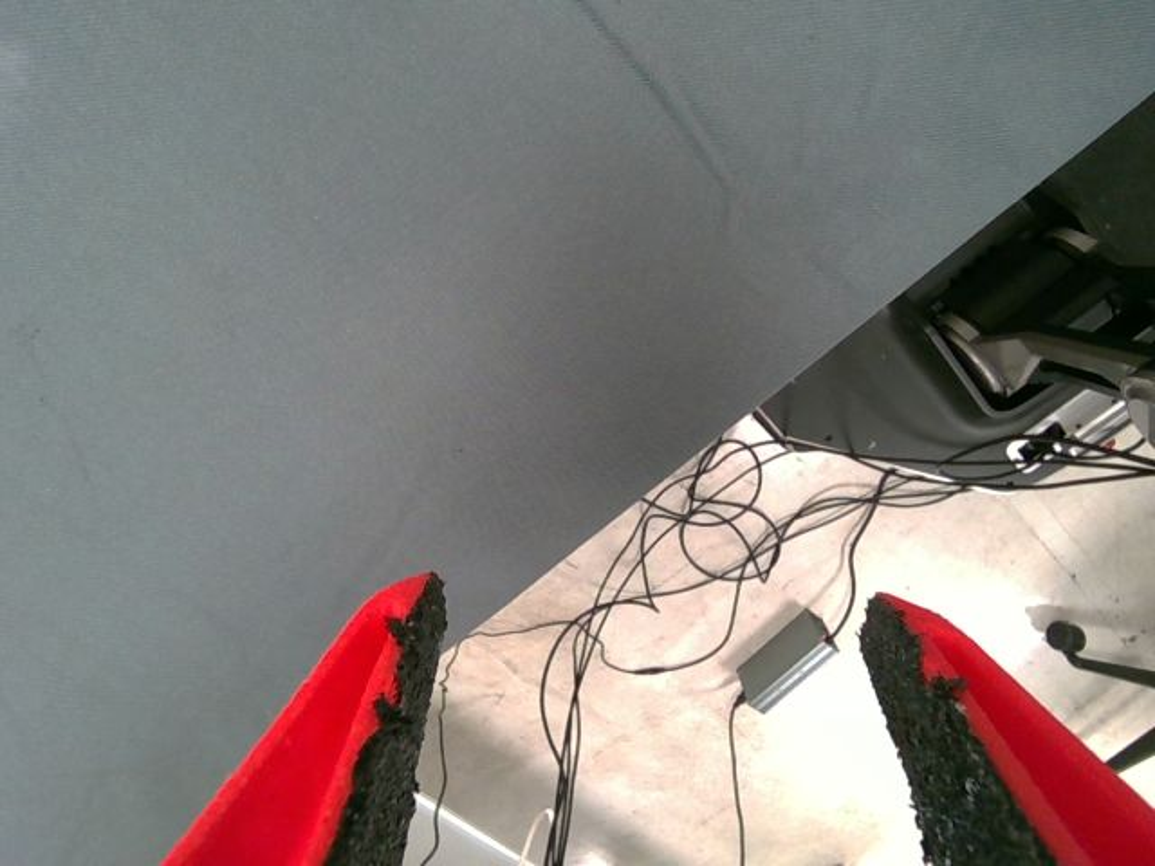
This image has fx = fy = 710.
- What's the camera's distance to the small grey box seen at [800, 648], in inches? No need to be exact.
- 55 inches.
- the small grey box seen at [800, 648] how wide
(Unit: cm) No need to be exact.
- 10 centimetres.
